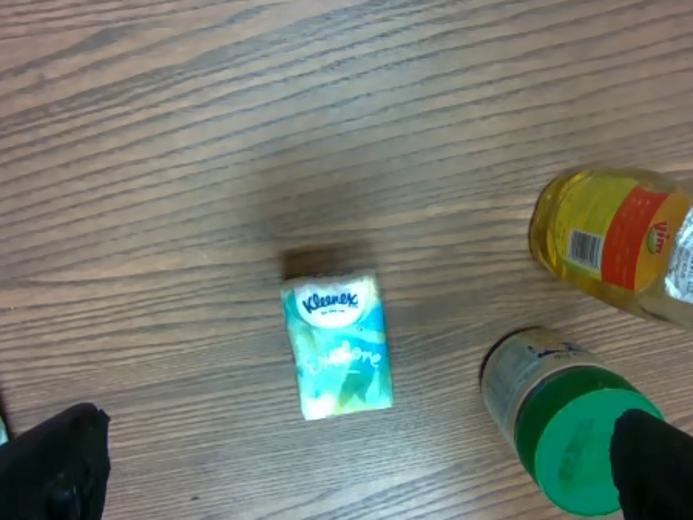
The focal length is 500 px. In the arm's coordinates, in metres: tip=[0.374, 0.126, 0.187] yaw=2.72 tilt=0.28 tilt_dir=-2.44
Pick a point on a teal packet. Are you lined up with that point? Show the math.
Teal packet: at (334, 306)
Going straight down, the gripper lands at: (331, 251)
Gap right in the picture ~ 0.001 m
Gap up in the picture ~ -0.024 m
Picture right, in the arm's axes = (cos(yaw), sin(yaw)) = (cos(2.72), sin(2.72)) = (-0.912, 0.409)
Picture up, in the arm's axes = (-sin(yaw), cos(yaw)) = (-0.409, -0.912)
Move = gap right * picture right + gap up * picture up = 0.001 * (-0.912, 0.409) + (-0.024) * (-0.409, -0.912) = (0.009, 0.022) m
Goal = tip + move = (0.374, 0.126) + (0.009, 0.022) = (0.383, 0.148) m
Length of the move = sqrt(0.009**2 + 0.022**2) = 0.024 m
Lined up (within 0.02 m)? 0.024 >= 0.02, so no
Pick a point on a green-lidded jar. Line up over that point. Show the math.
Green-lidded jar: at (556, 398)
Going straight down, the gripper lands at: (331, 251)
Gap right in the picture ~ 0.100 m
Gap up in the picture ~ -0.056 m
Picture right, in the arm's axes = (cos(yaw), sin(yaw)) = (cos(2.72), sin(2.72)) = (-0.912, 0.409)
Picture up, in the arm's axes = (-sin(yaw), cos(yaw)) = (-0.409, -0.912)
Move = gap right * picture right + gap up * picture up = 0.100 * (-0.912, 0.409) + (-0.056) * (-0.409, -0.912) = (-0.068, 0.092) m
Goal = tip + move = (0.374, 0.126) + (-0.068, 0.092) = (0.306, 0.218) m
Length of the move = sqrt((-0.068)**2 + 0.092**2) = 0.114 m
Lined up before the move (within 0.02 m)? 0.114 >= 0.02, so no
